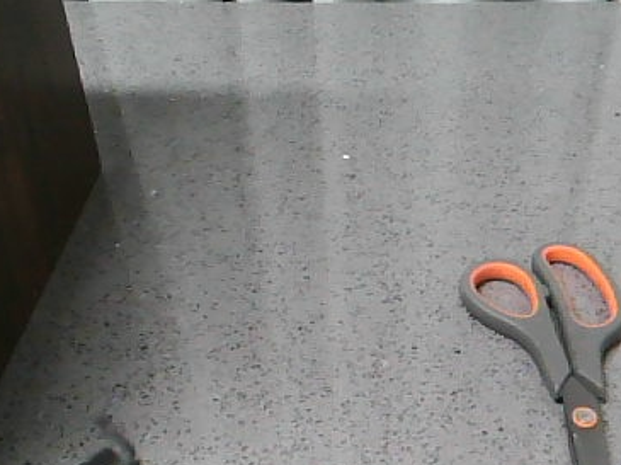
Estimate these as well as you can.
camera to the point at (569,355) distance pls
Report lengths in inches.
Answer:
About 14.6 in from the camera.
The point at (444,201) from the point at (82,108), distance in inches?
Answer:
Best guess: 8.3 in.
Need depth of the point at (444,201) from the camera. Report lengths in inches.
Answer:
Looks like 19.1 in.
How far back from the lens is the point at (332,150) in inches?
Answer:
Around 21.0 in.
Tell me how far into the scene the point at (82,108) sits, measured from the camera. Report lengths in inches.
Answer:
The camera is 19.2 in from the point at (82,108).
